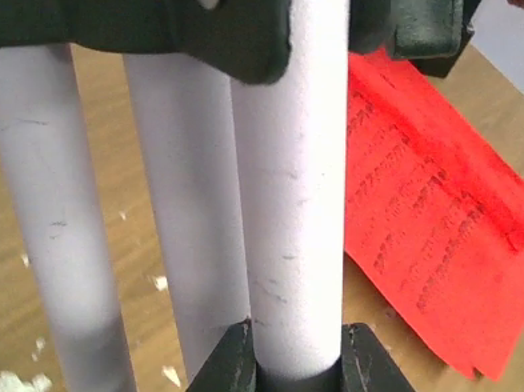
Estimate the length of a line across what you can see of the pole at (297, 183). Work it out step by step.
Actual size ≈ 1.3 cm
Opposite edges: (240, 182), (343, 185)
Apparent size = √((343 − 240)² + (185 − 182)²) = 103 px
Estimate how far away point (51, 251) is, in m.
0.086
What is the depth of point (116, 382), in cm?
10.3
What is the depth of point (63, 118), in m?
0.079
